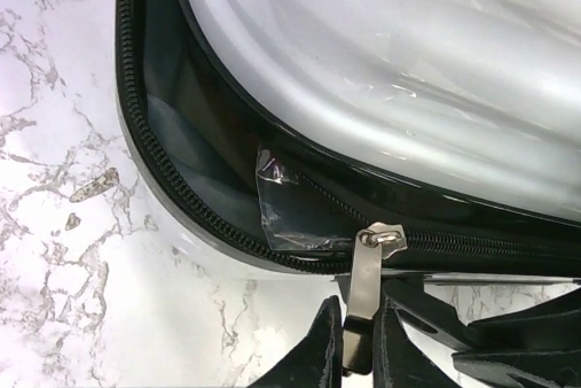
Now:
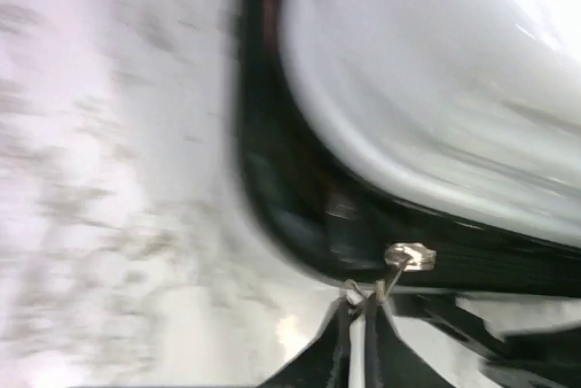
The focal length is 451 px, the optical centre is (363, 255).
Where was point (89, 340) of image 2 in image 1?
[21, 294]
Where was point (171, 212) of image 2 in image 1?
[114, 148]
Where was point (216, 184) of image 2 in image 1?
hidden
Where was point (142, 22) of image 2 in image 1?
out of view
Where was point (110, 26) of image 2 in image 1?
out of view
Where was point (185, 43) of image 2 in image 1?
out of view
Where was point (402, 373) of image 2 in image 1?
on the gripper
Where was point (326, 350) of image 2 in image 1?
on the gripper
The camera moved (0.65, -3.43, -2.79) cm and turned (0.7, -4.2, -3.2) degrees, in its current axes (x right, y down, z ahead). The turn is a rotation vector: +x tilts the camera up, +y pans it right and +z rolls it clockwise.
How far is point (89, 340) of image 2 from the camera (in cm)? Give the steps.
Match in image 1: (21, 294)
Lens distortion: too large to triangulate
Depth ~ 24.6 cm
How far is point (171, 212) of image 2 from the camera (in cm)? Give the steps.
Match in image 1: (114, 148)
Lens distortion: small
Corrected for the turn = (114, 148) rotated by (-0.7, 4.2, 3.2) degrees = (162, 145)
Disparity in y = 145 - 212 = -67 px
Pixels from centre = 145 - 255 = -110 px
Depth = (focal length * move down - pixels from centre * move ahead) / disparity = (451 * (-3.43) - (-110) * (-2.79)) / (-67) = (-1546.93 - 306.9) / (-67) = -1853.83 / (-67) = 27.7 cm
